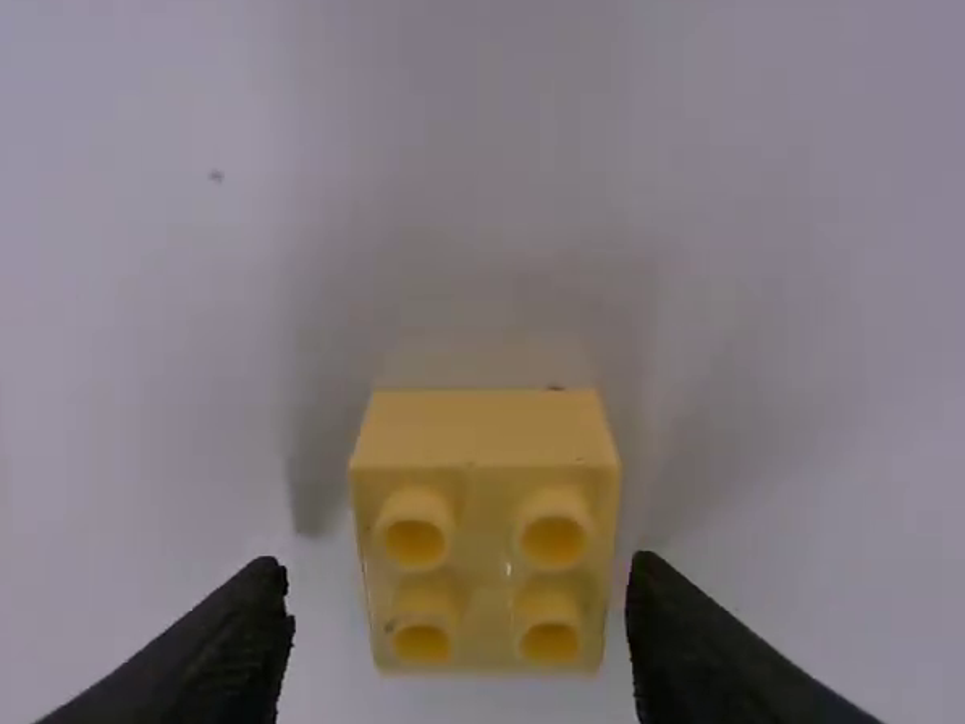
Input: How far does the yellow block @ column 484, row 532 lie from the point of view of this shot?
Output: 8 cm
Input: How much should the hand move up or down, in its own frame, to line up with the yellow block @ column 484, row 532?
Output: up: 2 cm
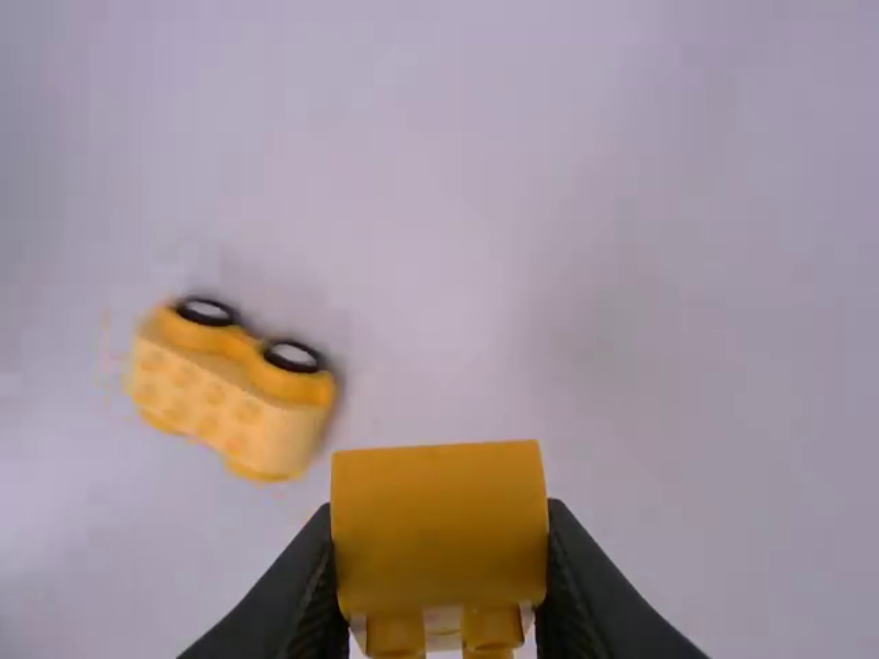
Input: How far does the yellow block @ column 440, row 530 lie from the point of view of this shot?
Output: 8 cm
